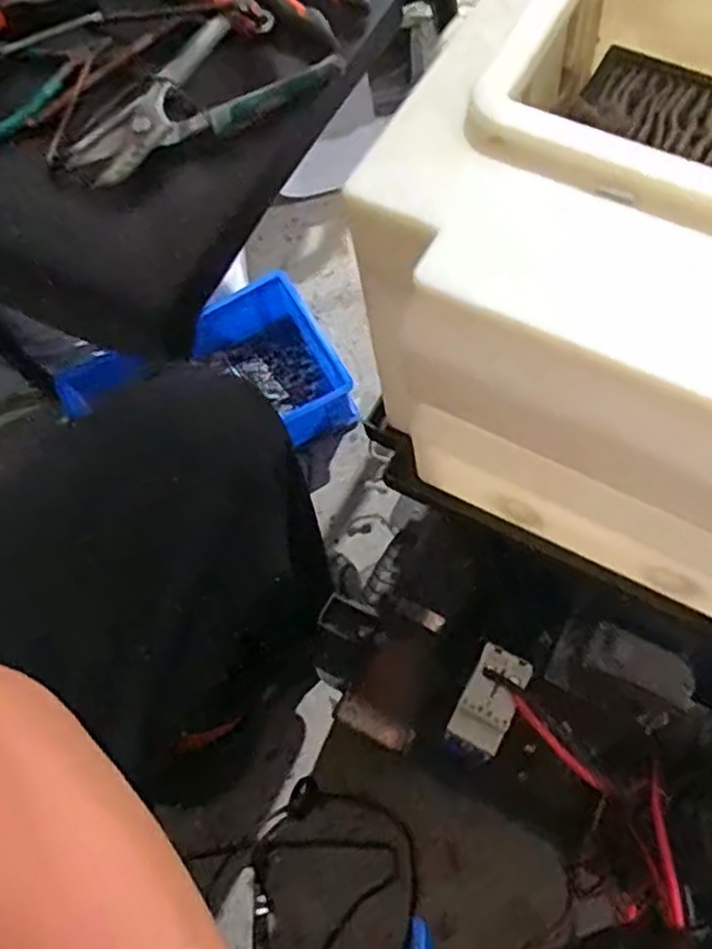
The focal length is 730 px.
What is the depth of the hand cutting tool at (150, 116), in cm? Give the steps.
Edge pixels: (89, 187), (333, 54)
True size parallel to the image plane ~ 19.1 cm
Size in the image = sqrt((333 - 89)**2 + (187 - 54)**2) = 278 px
Distance from the camera = focal length * true size / size in the image = 730 * 19.1 / 278 = 50.2 cm
